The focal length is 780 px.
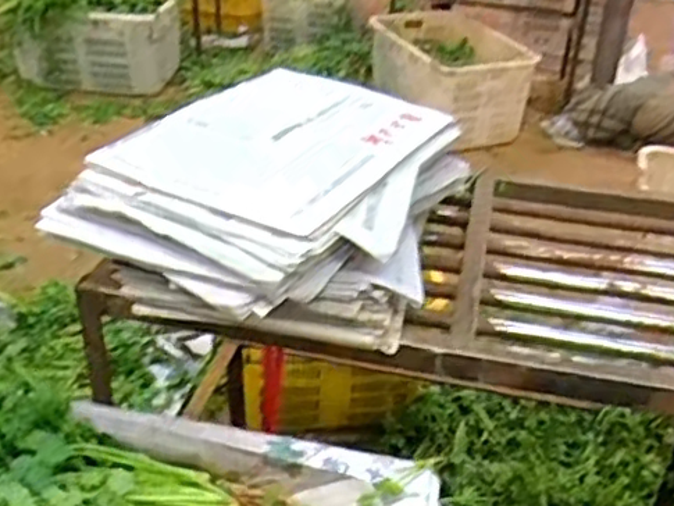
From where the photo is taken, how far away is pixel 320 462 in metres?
0.672

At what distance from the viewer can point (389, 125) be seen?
1.013m

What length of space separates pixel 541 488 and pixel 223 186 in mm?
1078

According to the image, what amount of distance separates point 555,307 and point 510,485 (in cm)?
80.5

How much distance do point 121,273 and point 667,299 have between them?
676mm

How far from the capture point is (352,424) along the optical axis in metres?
1.815

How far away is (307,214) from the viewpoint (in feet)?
2.600

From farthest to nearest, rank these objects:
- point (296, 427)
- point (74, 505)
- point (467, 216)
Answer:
point (296, 427), point (467, 216), point (74, 505)

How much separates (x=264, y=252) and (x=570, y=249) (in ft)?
1.692

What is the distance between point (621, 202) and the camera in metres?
1.191

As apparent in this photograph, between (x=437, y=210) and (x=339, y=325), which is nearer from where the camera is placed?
(x=339, y=325)

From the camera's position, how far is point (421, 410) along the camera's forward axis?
180.6cm

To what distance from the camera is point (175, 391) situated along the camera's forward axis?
6.240 feet

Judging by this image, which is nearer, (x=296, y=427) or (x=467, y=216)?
(x=467, y=216)

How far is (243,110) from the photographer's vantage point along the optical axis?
100.8 cm

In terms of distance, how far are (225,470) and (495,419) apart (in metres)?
1.256

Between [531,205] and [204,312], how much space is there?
1.909 feet

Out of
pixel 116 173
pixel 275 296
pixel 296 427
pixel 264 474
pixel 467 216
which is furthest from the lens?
pixel 296 427

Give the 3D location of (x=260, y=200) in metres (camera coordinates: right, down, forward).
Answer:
(-0.080, -0.055, 0.826)

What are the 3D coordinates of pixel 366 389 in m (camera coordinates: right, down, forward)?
(0.065, 0.304, 1.737)

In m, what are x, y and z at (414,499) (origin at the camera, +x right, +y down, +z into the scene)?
(0.065, 0.207, 0.654)

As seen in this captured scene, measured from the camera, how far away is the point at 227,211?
2.639 ft

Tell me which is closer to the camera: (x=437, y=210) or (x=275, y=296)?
(x=275, y=296)
